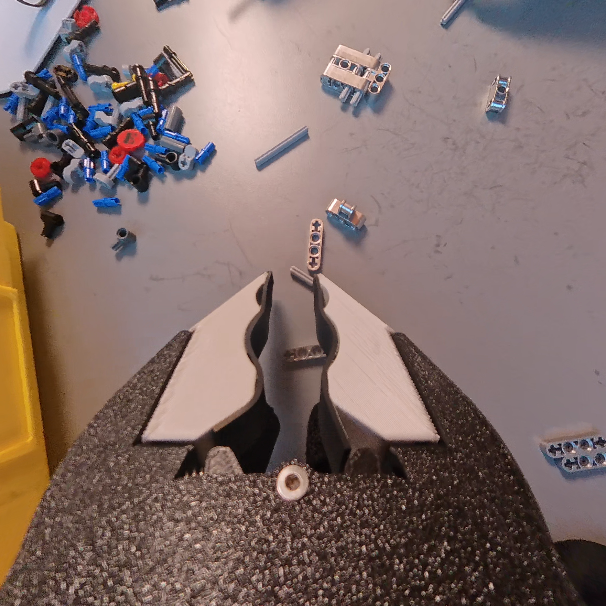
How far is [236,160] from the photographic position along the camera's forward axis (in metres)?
0.177

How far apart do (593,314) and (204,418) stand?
207 mm

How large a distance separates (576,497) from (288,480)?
17.9 cm

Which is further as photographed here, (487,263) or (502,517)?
(487,263)

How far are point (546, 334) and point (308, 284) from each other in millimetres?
135

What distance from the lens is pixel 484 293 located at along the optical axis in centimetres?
16.1

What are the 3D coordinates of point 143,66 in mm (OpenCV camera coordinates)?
(-109, -161, 189)

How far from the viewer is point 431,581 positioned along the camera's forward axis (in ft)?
0.133

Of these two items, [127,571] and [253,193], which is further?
[253,193]

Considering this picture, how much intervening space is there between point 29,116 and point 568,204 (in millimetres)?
346

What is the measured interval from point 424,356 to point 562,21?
26.0 centimetres

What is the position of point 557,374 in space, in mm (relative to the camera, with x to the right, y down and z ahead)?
(137, 39, 152)

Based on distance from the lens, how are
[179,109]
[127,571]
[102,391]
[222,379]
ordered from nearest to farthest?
[127,571]
[222,379]
[102,391]
[179,109]

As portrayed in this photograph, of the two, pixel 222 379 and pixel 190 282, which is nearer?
pixel 222 379

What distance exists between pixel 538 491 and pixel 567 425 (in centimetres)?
3.7

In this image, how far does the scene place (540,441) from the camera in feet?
0.483

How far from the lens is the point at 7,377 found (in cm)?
12.3

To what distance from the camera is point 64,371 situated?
0.517 ft

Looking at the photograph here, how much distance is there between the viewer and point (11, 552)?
107mm

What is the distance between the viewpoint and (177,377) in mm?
77

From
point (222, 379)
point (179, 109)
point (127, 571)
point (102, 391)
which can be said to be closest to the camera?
point (127, 571)

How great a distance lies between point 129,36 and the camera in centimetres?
19.3

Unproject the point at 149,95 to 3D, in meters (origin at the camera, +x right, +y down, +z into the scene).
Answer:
(-0.098, -0.132, 0.176)
